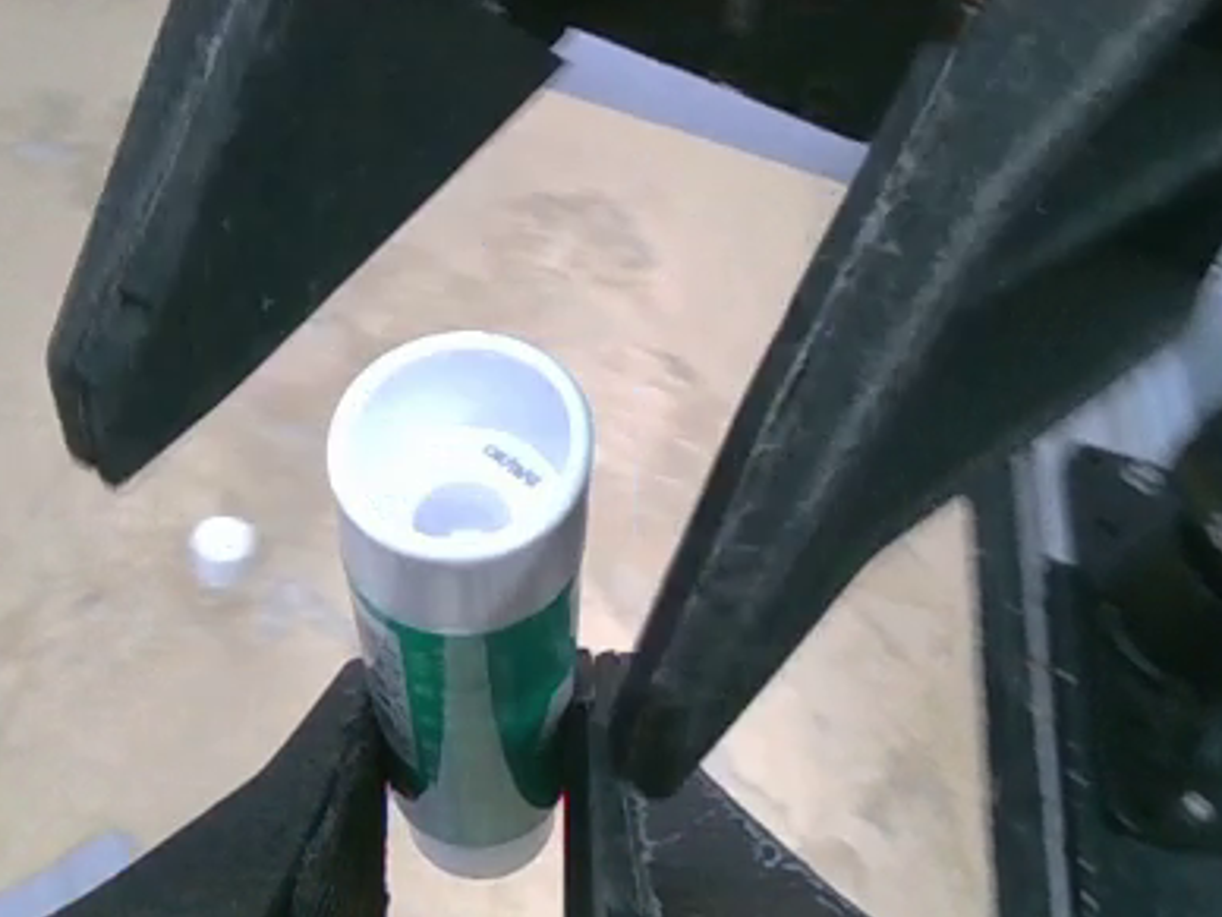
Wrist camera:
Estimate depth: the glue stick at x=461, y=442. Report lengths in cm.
Around 10.3 centimetres.
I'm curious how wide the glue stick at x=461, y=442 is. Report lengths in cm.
I'd estimate 1.7 centimetres.
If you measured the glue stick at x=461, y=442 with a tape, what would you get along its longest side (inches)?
It's 1.6 inches long.
